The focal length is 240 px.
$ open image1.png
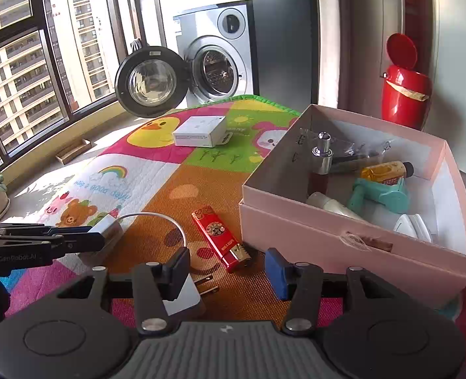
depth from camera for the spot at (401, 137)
10.0 inches
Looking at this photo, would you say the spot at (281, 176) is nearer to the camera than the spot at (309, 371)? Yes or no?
No
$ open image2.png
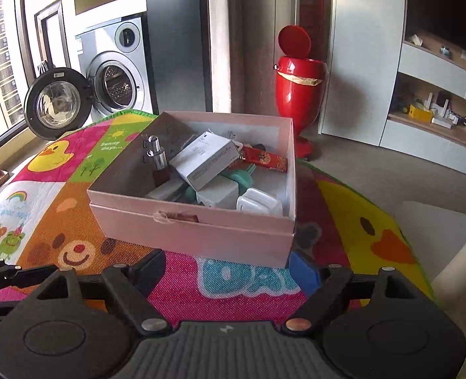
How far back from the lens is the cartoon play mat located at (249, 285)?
8.3 inches
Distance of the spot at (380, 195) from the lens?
44.4 inches
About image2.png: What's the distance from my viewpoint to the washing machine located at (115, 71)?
52.3 inches
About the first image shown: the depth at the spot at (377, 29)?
34.6 inches
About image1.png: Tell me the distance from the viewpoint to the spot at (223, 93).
59.2 inches
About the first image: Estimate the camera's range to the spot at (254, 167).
12.5 inches
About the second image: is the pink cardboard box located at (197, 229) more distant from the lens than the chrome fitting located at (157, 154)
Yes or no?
No
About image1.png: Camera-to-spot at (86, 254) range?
8.1 inches
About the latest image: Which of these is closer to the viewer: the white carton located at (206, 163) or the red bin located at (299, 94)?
The white carton
